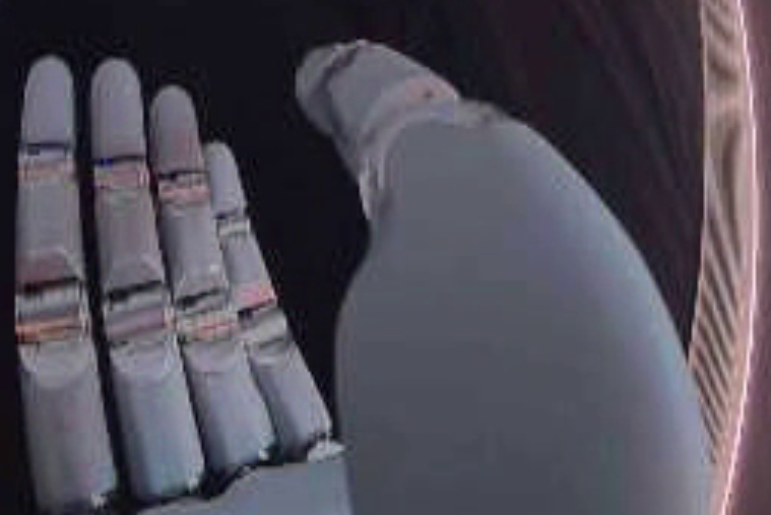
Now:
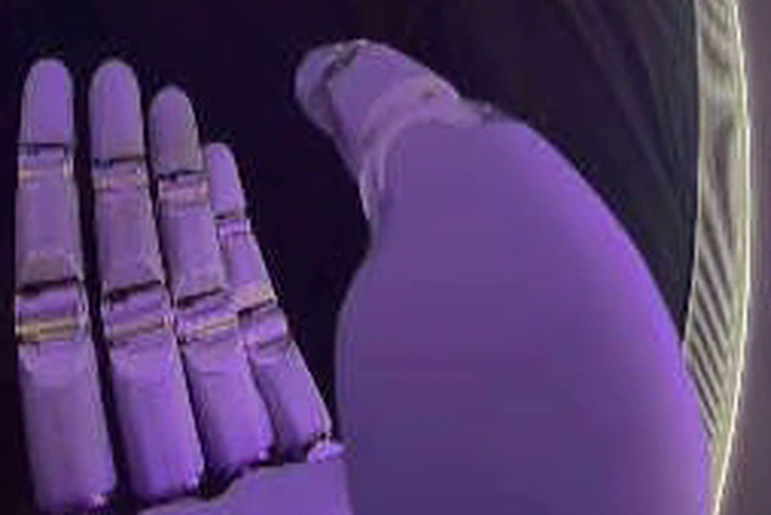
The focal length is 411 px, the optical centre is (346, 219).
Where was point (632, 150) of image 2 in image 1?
[637, 147]
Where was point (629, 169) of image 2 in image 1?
[634, 166]
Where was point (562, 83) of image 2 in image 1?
[566, 81]
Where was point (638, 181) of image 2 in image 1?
[643, 178]
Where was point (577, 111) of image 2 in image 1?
[582, 108]
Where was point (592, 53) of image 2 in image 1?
[596, 50]
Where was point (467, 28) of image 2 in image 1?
[472, 27]
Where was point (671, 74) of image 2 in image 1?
[675, 71]
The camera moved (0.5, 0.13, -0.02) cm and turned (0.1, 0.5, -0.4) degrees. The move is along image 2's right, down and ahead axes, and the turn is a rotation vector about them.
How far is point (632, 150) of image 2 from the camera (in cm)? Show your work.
Same point in image 1: (637, 147)
Lens distortion: too large to triangulate
Estimated depth ≈ 98.3 cm
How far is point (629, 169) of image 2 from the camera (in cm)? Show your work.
Same point in image 1: (634, 166)
Lens distortion: too large to triangulate
Estimated depth ≈ 96.8 cm
